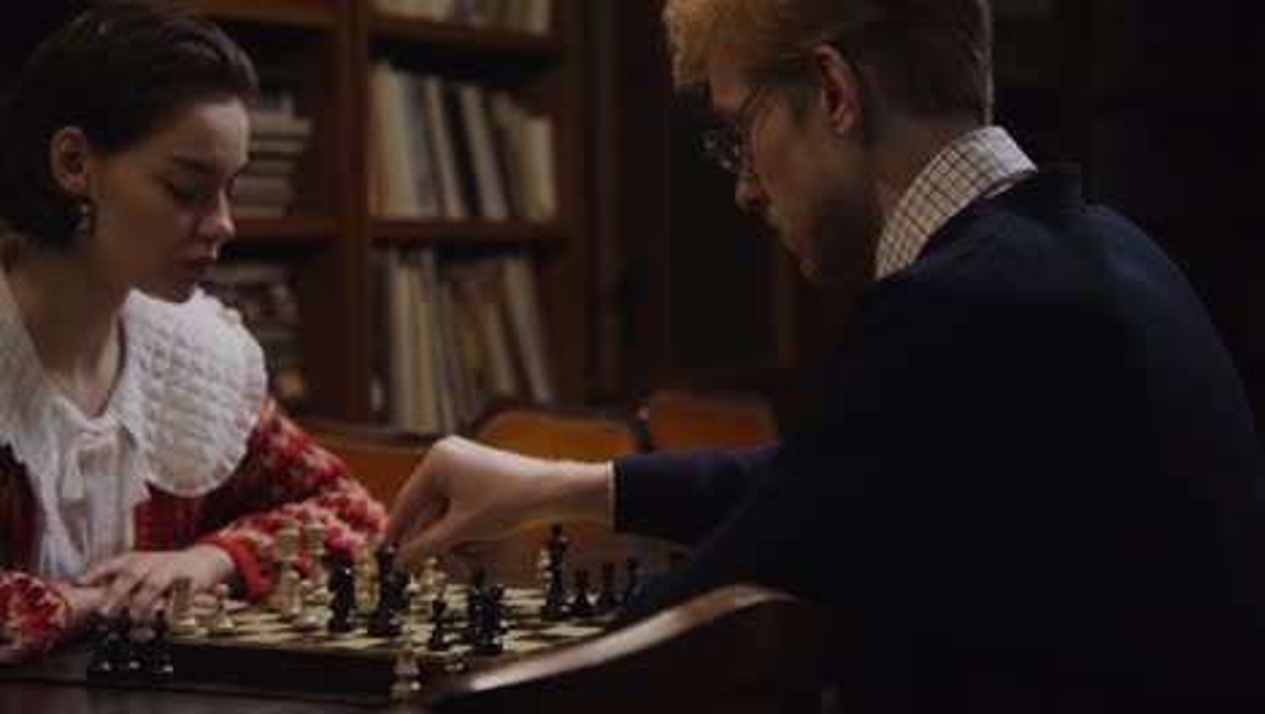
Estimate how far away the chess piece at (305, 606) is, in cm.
236.1
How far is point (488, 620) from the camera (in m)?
2.225
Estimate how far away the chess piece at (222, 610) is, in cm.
232.6
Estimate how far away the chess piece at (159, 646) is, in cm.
221.3
